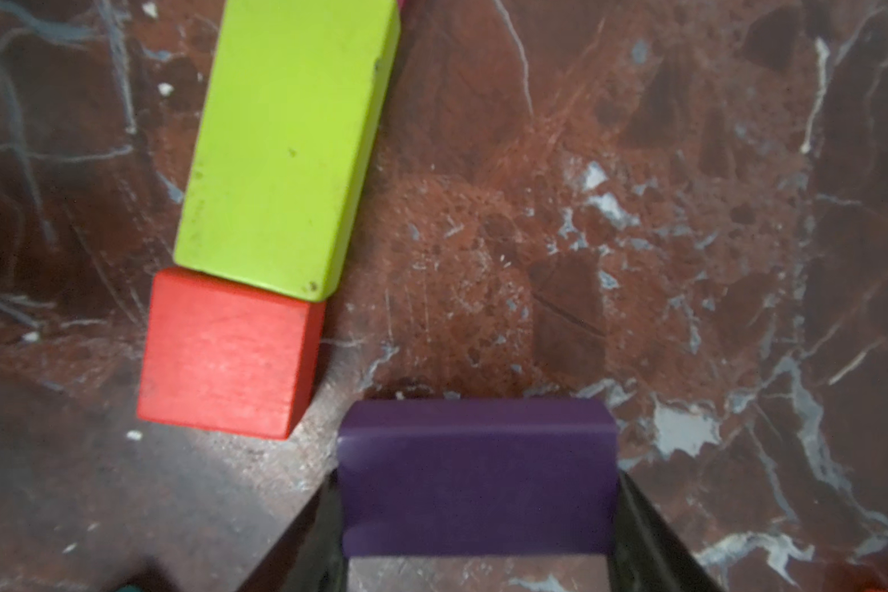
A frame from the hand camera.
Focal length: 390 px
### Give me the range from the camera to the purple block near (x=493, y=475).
8 centimetres

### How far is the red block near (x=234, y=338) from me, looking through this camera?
8 centimetres

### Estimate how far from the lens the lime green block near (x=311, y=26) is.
7 centimetres

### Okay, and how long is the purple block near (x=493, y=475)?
6 centimetres

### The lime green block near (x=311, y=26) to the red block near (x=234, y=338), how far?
6 centimetres

